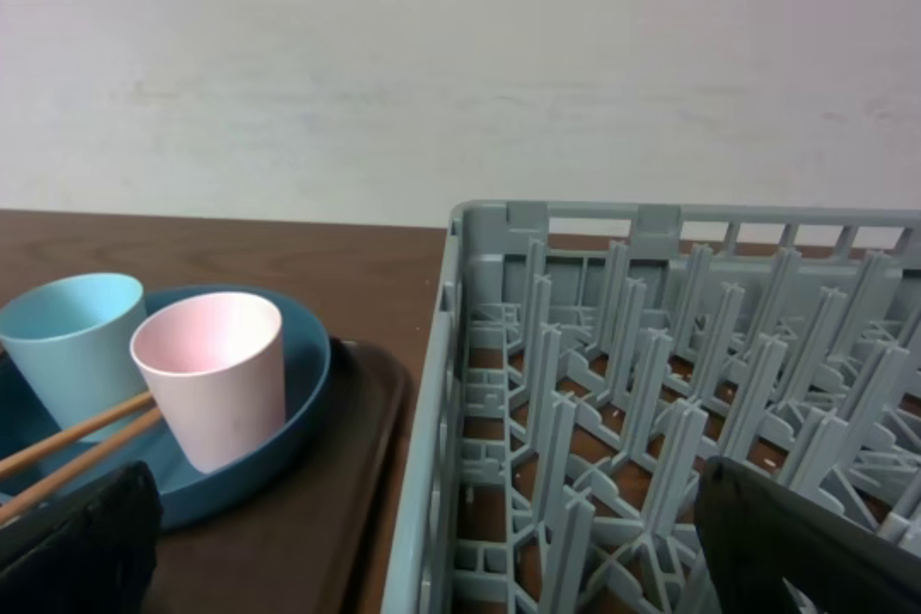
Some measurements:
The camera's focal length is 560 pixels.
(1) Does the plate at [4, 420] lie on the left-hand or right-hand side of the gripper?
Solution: left
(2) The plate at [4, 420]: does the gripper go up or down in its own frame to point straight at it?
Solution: down
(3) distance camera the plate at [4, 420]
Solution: 30.8 cm
